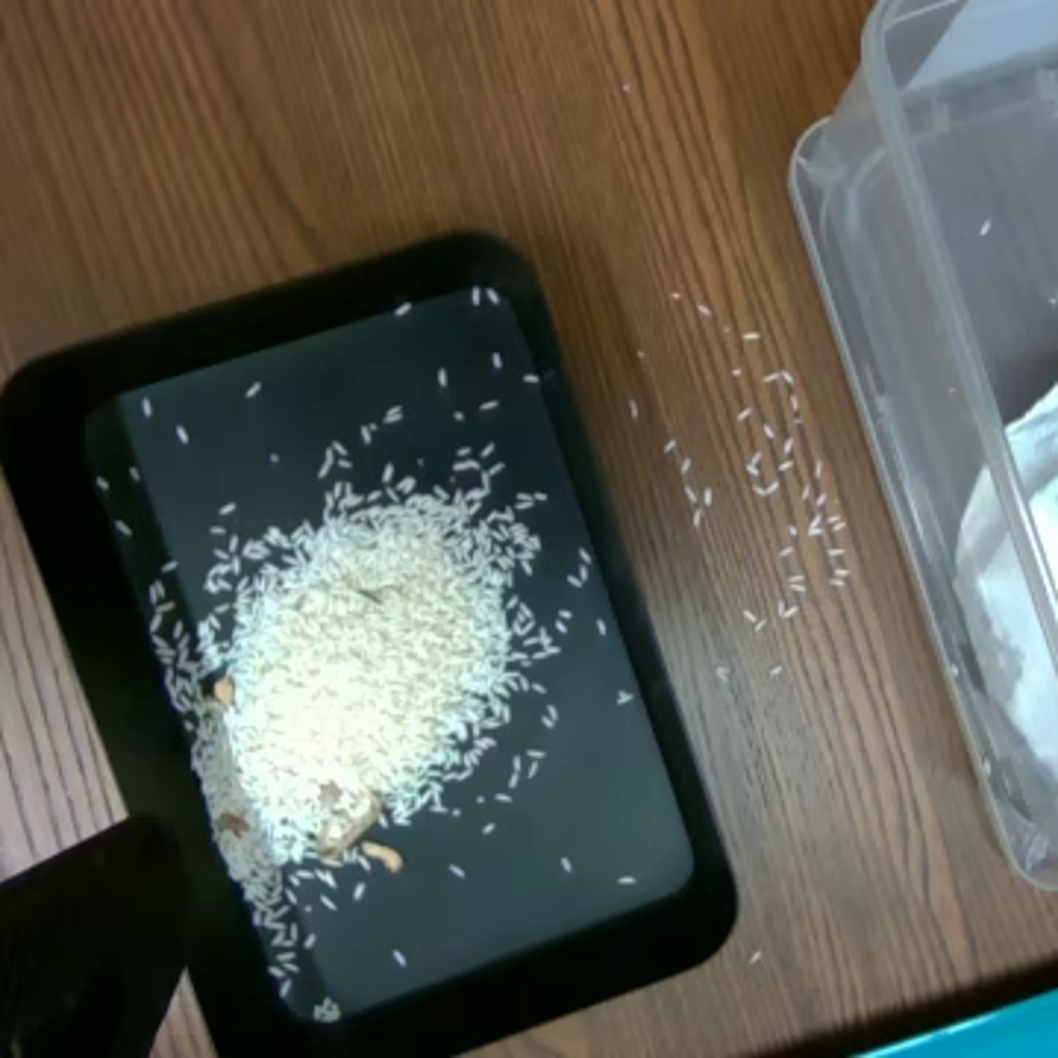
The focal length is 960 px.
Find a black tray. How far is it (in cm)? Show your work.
Position in the image: (527, 938)
Edge pixels: (108, 751), (630, 579)
Apparent span = √((630 − 108)² + (751 − 579)²) = 550 px
True span ≈ 19.2 cm
Distance = focal length × true span / apparent span = 960 × 19.2 / 550 = 33.5 cm
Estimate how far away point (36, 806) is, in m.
0.35
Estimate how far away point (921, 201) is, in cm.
28.1
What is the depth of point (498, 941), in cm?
36.8
